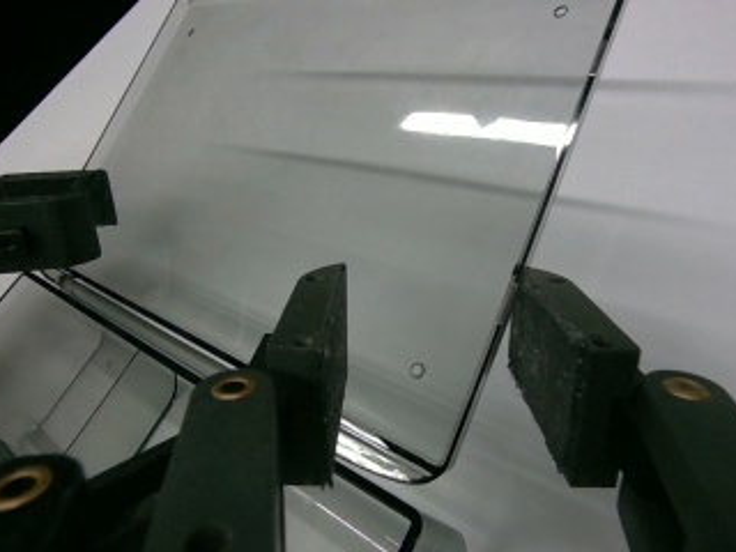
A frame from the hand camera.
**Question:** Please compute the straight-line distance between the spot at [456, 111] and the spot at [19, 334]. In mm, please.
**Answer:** Just about 238 mm.

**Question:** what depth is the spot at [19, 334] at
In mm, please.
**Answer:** Maybe 256 mm.

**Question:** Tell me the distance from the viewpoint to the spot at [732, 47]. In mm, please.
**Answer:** Its depth is about 164 mm.

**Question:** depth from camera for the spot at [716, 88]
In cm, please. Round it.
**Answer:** Around 16 cm.

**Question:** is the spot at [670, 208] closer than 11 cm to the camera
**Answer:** no

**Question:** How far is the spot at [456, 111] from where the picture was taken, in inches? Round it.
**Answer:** I'd estimate 8 in.

